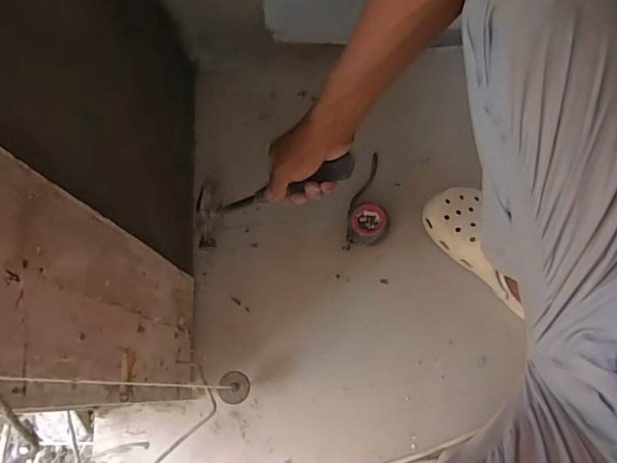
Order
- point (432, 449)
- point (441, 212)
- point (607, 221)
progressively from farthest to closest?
point (441, 212), point (432, 449), point (607, 221)

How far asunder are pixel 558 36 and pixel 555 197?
0.425 ft

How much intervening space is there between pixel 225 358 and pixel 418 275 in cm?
30.6

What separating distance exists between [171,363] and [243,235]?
0.746 ft

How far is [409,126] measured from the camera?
0.757 m

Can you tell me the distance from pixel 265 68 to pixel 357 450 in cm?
63.0

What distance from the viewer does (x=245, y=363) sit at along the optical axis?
0.649 m

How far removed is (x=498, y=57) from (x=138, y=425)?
0.632 m

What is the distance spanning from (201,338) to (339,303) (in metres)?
0.206

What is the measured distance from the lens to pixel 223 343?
66.2 cm

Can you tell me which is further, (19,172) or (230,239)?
(230,239)

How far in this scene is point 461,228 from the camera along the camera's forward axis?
64.1cm

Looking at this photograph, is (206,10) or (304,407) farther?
(206,10)

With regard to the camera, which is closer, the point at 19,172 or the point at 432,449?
the point at 19,172

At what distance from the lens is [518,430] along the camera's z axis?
13.72 inches

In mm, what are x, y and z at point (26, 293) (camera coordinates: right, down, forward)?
(-196, 44, 330)

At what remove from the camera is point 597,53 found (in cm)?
31.2

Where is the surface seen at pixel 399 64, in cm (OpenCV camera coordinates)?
(8.5, -15.5, 43.1)

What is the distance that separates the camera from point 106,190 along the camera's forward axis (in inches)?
19.32

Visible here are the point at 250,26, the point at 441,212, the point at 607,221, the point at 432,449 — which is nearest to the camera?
the point at 607,221

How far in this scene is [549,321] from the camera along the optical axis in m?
0.428

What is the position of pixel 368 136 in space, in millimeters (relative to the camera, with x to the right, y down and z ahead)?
(99, -154, 754)

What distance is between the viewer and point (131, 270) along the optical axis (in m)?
0.492
